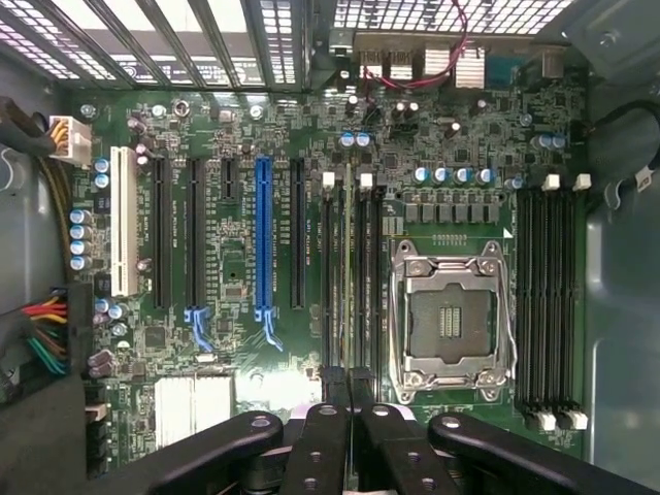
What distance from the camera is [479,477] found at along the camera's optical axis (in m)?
0.093

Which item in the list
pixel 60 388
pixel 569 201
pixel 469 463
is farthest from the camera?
pixel 569 201

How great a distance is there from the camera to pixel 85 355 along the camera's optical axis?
0.762 feet

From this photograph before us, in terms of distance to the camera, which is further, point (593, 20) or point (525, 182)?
point (525, 182)

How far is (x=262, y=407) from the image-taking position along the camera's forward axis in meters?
0.251

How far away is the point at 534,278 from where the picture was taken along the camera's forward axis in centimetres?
25.6

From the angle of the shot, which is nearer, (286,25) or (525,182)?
(286,25)

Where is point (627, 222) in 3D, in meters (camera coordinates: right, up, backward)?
(0.173, 0.017, -0.233)

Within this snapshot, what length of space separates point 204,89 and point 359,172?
10.6 cm

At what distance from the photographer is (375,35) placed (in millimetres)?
219

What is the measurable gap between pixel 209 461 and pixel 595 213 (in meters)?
0.269

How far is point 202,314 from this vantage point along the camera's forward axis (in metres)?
0.240

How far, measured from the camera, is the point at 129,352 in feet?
0.808

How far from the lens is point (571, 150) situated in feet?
0.858

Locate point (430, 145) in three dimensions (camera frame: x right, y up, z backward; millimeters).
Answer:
(64, 67, -255)

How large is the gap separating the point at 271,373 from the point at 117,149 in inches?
6.31

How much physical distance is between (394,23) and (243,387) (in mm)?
224

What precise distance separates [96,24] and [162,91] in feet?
0.235

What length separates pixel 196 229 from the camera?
246mm

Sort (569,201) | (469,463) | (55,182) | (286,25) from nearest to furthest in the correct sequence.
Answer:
(469,463)
(286,25)
(55,182)
(569,201)

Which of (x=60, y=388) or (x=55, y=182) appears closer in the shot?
(x=60, y=388)

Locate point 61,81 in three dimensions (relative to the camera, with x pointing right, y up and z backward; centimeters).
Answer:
(-15.5, 9.9, -23.2)

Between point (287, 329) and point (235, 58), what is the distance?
155 mm
